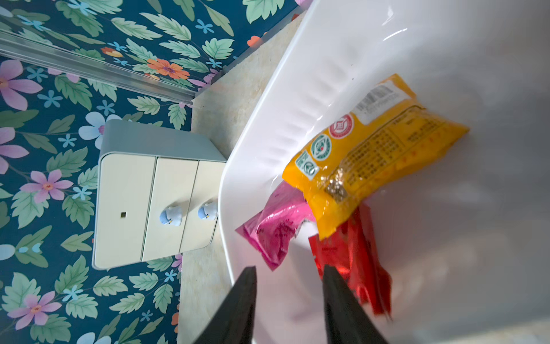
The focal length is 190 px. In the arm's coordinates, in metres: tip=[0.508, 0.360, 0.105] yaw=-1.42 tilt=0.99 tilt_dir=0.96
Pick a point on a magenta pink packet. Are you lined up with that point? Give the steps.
Magenta pink packet: at (270, 230)
Going straight down, the gripper lands at: (340, 258)
Error right in the picture: about -0.059 m
Error up in the picture: about 0.012 m
Picture right, in the arm's axes = (cos(yaw), sin(yaw)) = (cos(-1.42), sin(-1.42)) = (0.150, -0.989)
Picture up, in the arm's axes = (-sin(yaw), cos(yaw)) = (0.989, 0.150)
Move = error right * picture right + error up * picture up = -0.059 * (0.150, -0.989) + 0.012 * (0.989, 0.150) = (0.003, 0.060) m
New position = tip + move = (0.508, 0.360) + (0.003, 0.060) = (0.511, 0.420) m
Distance to move = sqrt(0.003^2 + 0.060^2) = 0.060 m
Lined up (within 0.02 m)? 0.060 >= 0.02, so no
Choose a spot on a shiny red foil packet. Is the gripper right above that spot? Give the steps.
Shiny red foil packet: at (359, 261)
Going straight down, the gripper lands at: (340, 258)
Error right in the picture: about 0.019 m
Error up in the picture: about 0.004 m
Picture right, in the arm's axes = (cos(yaw), sin(yaw)) = (cos(-1.42), sin(-1.42)) = (0.150, -0.989)
Picture up, in the arm's axes = (-sin(yaw), cos(yaw)) = (0.989, 0.150)
Move = error right * picture right + error up * picture up = 0.019 * (0.150, -0.989) + 0.004 * (0.989, 0.150) = (0.007, -0.018) m
New position = tip + move = (0.508, 0.360) + (0.007, -0.018) = (0.515, 0.342) m
Distance to move = sqrt(0.007^2 + (-0.018)^2) = 0.019 m
Lined up (within 0.02 m)? 0.019 < 0.02, so yes
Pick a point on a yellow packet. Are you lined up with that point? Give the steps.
Yellow packet: at (390, 138)
Going straight down, the gripper lands at: (340, 258)
Error right in the picture: about 0.040 m
Error up in the picture: about 0.067 m
Picture right, in the arm's axes = (cos(yaw), sin(yaw)) = (cos(-1.42), sin(-1.42)) = (0.150, -0.989)
Picture up, in the arm's axes = (-sin(yaw), cos(yaw)) = (0.989, 0.150)
Move = error right * picture right + error up * picture up = 0.040 * (0.150, -0.989) + 0.067 * (0.989, 0.150) = (0.072, -0.030) m
New position = tip + move = (0.508, 0.360) + (0.072, -0.030) = (0.580, 0.330) m
Distance to move = sqrt(0.072^2 + (-0.030)^2) = 0.078 m
Lined up (within 0.02 m)? 0.078 >= 0.02, so no
